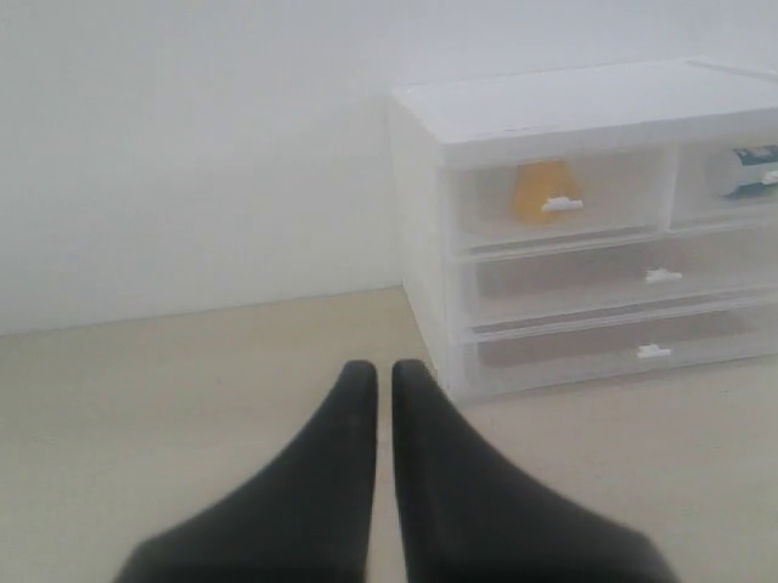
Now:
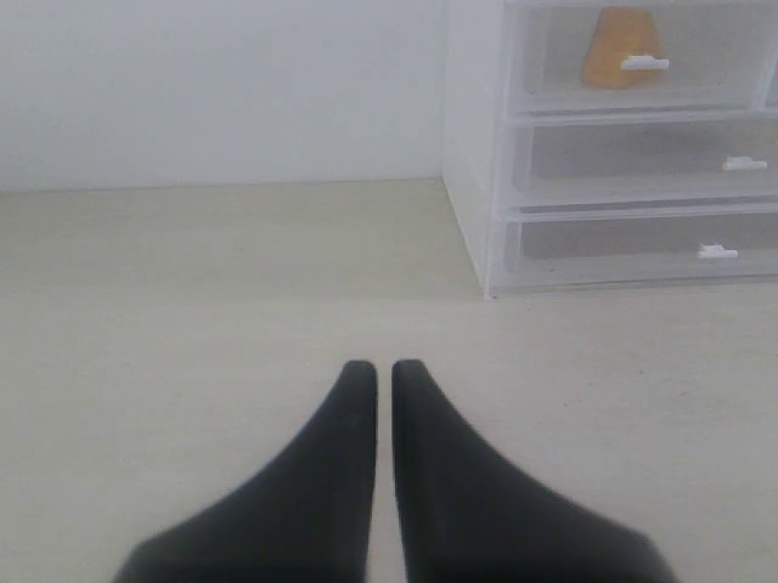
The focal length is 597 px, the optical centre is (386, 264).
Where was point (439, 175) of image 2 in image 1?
[401, 283]
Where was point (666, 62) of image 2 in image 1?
[580, 203]
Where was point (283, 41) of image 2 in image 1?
[248, 181]
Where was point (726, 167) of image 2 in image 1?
[647, 280]
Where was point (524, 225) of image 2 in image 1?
[479, 344]
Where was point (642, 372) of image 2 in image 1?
[596, 477]
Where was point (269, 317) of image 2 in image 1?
[250, 452]
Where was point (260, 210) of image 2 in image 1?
[235, 335]
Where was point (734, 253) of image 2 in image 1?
[668, 351]
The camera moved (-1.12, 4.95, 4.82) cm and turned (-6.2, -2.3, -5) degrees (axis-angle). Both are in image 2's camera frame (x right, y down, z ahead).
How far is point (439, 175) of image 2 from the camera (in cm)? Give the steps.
Same point in image 1: (401, 283)
Lens distortion: small
With the camera's turn undone = (401, 283) rotated by (6.2, 2.3, 5) degrees = (426, 221)
Shift in y = 221 - 175 = 46 px
Pixels from centre = 221 - 264 = -43 px
Depth = (focal length · move down - pixels from centre · move ahead) / shift = (597 · 4.95 - (-43) · 4.82) / 46 = (2955.15 - (-207.26)) / 46 = 3162.41 / 46 = 68.7 cm
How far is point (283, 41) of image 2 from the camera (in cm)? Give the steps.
Same point in image 1: (248, 181)
Lens distortion: small
With the camera's turn undone = (248, 181) rotated by (6.2, 2.3, 5) degrees = (281, 104)
Shift in y = 104 - 41 = 63 px
Pixels from centre = 104 - 264 = -160 px
Depth = (focal length · move down - pixels from centre · move ahead) / shift = (597 · 4.95 - (-160) · 4.82) / 63 = (2955.15 - (-771.2)) / 63 = 3726.35 / 63 = 59.1 cm
